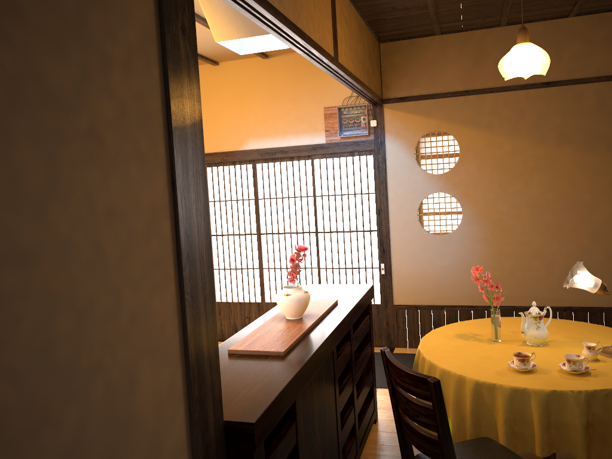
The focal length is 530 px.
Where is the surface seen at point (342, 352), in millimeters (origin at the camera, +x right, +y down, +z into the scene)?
(197, 754, 2891)

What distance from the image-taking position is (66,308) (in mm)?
1081

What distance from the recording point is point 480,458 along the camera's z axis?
7.48 feet

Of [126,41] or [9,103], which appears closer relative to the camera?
[9,103]

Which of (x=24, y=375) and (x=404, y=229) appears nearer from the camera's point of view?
(x=24, y=375)

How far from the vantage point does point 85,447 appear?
3.67 feet

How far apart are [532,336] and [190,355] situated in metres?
2.26

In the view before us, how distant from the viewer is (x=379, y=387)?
4.35 m

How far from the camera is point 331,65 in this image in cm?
333

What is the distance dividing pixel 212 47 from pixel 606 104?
361cm

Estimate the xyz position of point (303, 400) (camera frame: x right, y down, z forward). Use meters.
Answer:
(-0.01, 0.78, 2.21)

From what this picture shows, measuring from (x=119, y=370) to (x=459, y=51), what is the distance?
181 inches

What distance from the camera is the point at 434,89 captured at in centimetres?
507

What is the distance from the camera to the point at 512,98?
4868 millimetres

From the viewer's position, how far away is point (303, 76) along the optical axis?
544 centimetres

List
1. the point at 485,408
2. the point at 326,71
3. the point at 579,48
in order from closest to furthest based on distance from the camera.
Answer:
the point at 485,408
the point at 326,71
the point at 579,48

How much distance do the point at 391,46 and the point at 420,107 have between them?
0.66 meters

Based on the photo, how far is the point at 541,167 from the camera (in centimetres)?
484

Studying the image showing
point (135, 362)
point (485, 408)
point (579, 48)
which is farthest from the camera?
point (579, 48)

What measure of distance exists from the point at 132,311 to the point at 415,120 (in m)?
4.28

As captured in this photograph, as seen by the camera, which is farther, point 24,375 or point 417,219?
point 417,219

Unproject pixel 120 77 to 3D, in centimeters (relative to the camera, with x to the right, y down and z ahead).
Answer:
(-45, -33, 128)

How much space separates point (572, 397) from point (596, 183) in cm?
290
